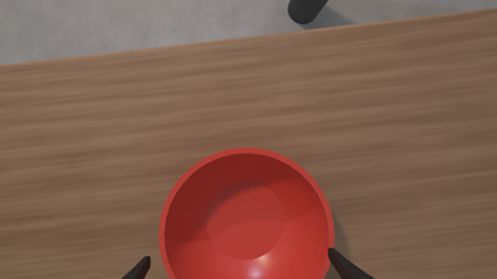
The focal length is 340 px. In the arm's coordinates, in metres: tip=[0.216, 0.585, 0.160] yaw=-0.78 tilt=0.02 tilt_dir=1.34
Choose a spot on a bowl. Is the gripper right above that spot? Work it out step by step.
Bowl: at (246, 236)
Where the gripper would land: (238, 210)
Gap right in the picture ≈ 0.005 m
Gap up in the picture ≈ -0.016 m
Picture right, in the arm's axes = (cos(yaw), sin(yaw)) = (cos(-0.78), sin(-0.78)) = (0.711, -0.703)
Picture up, in the arm's axes = (-sin(yaw), cos(yaw)) = (0.703, 0.711)
Move = gap right × picture right + gap up × picture up = 0.005 × (0.711, -0.703) + (-0.016) × (0.703, 0.711) = (-0.008, -0.015) m
New position = tip + move = (0.216, 0.585) + (-0.008, -0.015) = (0.208, 0.570) m
Distance to move = √((-0.008)² + (-0.015)²) = 0.017 m
Lined up (within 0.02 m)? 0.017 < 0.02, so yes
